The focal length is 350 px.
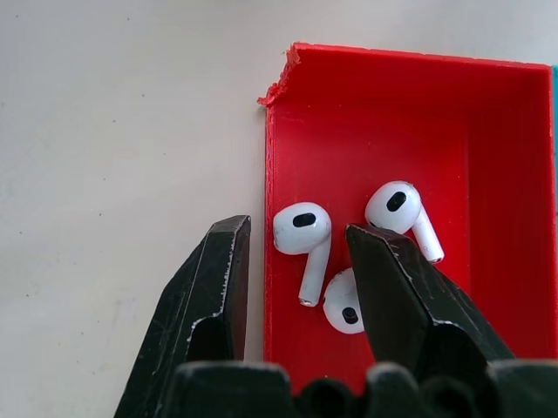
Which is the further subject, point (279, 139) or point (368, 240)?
point (279, 139)

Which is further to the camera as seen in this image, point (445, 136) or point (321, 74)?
point (445, 136)

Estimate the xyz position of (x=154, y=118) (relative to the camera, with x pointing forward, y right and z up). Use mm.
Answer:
(113, -40, 29)

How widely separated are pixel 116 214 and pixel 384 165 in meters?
0.090

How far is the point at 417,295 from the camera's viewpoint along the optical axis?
0.213 feet

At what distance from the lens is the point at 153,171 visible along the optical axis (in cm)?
11.1

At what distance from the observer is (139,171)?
11.1 centimetres

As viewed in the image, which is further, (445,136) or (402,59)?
(445,136)

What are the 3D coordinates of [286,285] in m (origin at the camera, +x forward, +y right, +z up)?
(0.110, 0.003, -0.025)

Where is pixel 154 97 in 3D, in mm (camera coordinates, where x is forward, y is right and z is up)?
(114, -41, 37)

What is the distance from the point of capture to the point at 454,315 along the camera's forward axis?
0.062 meters

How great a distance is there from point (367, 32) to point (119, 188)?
3.94 inches

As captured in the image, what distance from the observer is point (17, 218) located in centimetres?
10.6

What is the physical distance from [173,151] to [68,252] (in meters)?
0.045

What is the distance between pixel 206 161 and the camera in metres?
0.112

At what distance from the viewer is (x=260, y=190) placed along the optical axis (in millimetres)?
111

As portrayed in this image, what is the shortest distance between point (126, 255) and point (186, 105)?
0.172 feet

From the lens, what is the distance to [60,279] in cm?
10.5

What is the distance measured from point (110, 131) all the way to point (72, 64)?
2.7 cm

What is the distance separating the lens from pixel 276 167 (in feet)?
0.378

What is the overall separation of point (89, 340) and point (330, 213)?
0.281ft
